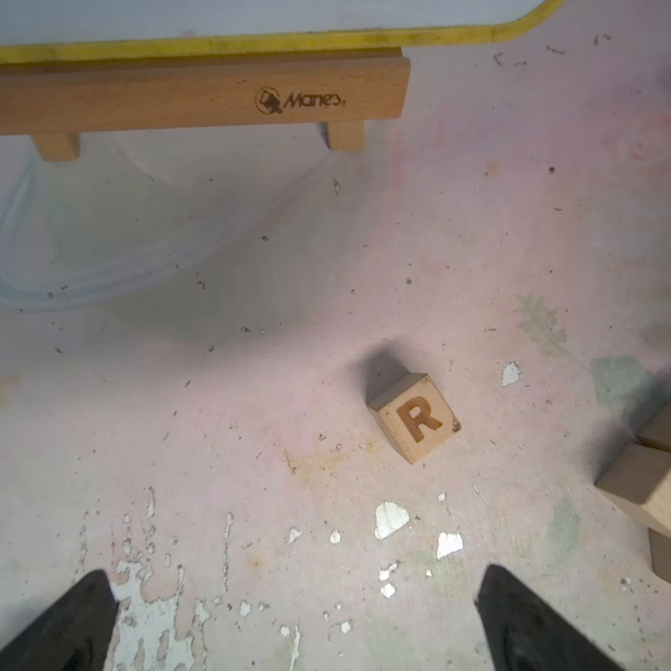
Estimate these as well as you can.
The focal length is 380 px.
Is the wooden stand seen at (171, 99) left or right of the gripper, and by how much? left 5.1 centimeters
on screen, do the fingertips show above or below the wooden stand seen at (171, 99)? below
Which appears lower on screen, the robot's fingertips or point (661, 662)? point (661, 662)
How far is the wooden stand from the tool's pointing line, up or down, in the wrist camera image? up 10.7 centimeters
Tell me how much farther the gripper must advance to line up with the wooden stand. 12.0 centimeters
